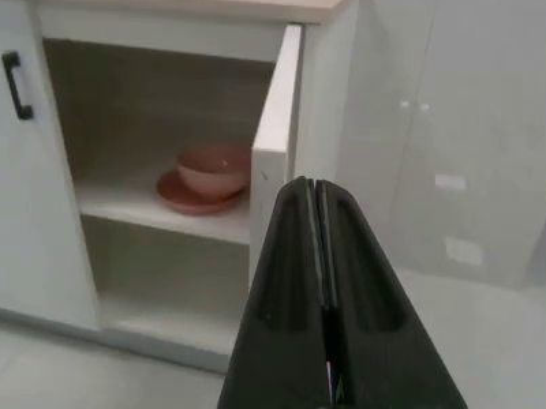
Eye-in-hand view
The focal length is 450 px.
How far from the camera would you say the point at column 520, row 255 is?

1220 millimeters

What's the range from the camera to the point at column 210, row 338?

895 millimeters

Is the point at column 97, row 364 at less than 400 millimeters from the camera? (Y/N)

N

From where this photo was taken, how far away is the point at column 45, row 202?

768 millimeters

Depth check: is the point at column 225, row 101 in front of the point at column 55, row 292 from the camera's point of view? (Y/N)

N

